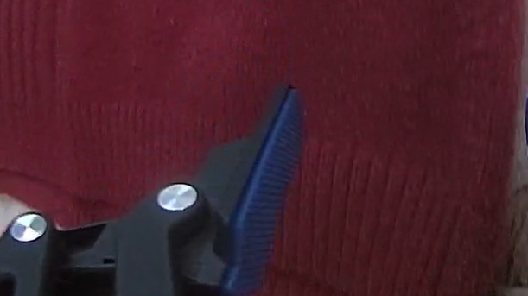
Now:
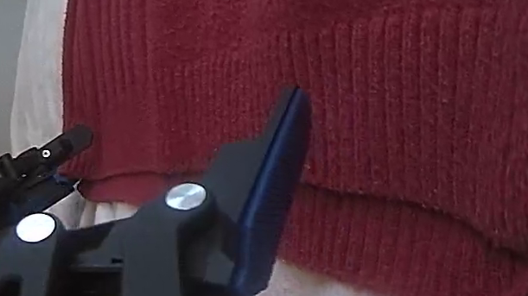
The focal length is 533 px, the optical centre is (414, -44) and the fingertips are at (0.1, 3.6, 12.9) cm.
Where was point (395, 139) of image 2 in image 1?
[321, 240]
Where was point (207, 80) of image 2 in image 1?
[126, 125]
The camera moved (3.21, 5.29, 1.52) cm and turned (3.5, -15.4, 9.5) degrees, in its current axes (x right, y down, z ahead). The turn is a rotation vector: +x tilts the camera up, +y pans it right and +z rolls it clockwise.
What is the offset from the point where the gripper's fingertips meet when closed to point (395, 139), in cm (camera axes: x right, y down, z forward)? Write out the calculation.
Same point in image 1: (321, 240)
Lens distortion: too large to triangulate
Depth ≈ 12.4 cm
Right of the camera ≈ -0.5 cm
Down from the camera ≈ 4.5 cm
Offset = (right, down, depth) − fingertips = (-0.5, 4.5, 12.4) − (0.1, 3.6, 12.9) = (-0.6, 0.9, -0.5) cm
Between the fingers? yes
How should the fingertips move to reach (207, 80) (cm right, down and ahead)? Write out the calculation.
Same point in image 1: (126, 125)
Lens distortion: too large to triangulate
Depth ≈ 20.0 cm
Right of the camera ≈ -8.4 cm
Down from the camera ≈ 5.0 cm
Offset = (right, down, depth) − fingertips = (-8.4, 5.0, 20.0) − (0.1, 3.6, 12.9) = (-8.5, 1.4, 7.1) cm
Between the fingers? no
